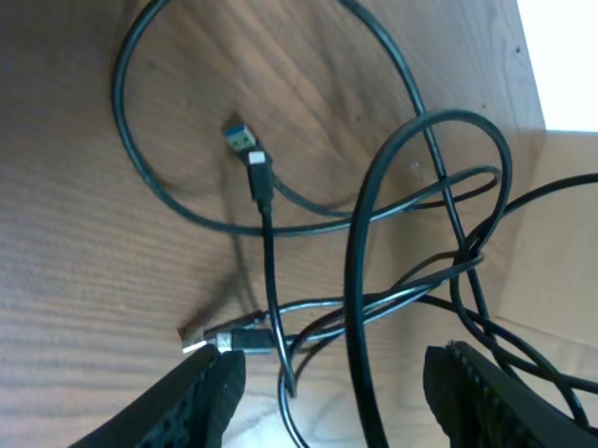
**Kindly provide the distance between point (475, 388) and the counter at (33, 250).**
16.5 cm

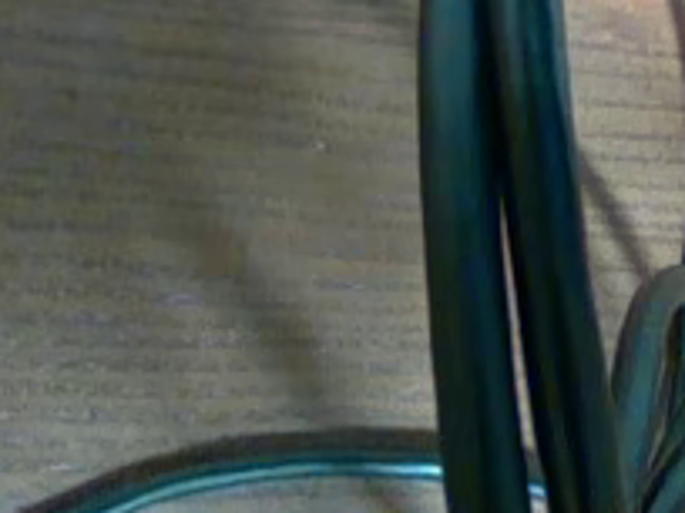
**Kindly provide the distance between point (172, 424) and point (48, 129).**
4.7 cm

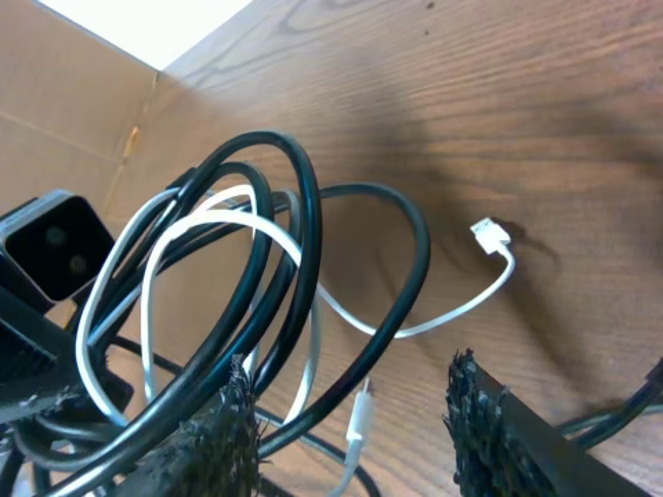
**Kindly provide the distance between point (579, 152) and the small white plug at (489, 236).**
6.1 cm

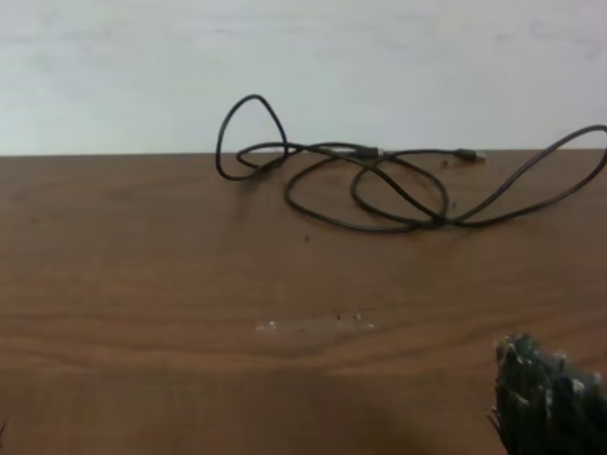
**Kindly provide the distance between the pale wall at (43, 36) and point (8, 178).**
16.1 cm

